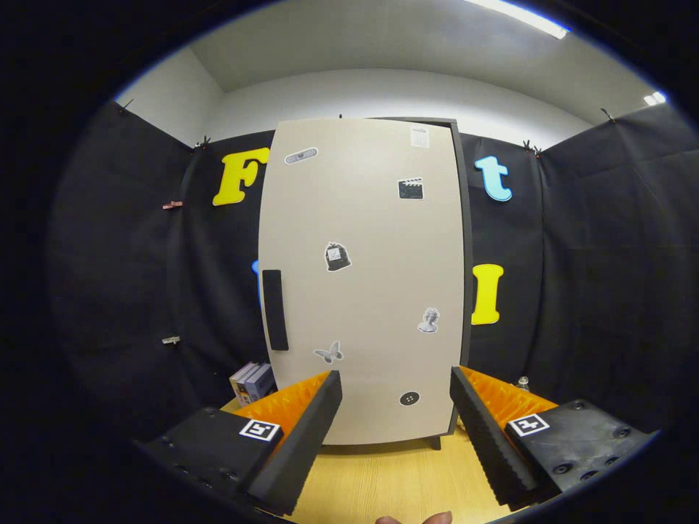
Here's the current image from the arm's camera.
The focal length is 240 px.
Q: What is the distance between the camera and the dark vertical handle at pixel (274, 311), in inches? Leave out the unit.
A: 11.8
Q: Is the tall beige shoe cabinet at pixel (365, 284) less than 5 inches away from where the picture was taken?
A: no
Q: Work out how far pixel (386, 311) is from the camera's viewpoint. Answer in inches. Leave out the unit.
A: 12.6
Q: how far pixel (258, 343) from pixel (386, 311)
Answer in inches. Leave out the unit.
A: 29.8
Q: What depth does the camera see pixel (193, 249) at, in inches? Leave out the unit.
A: 34.3
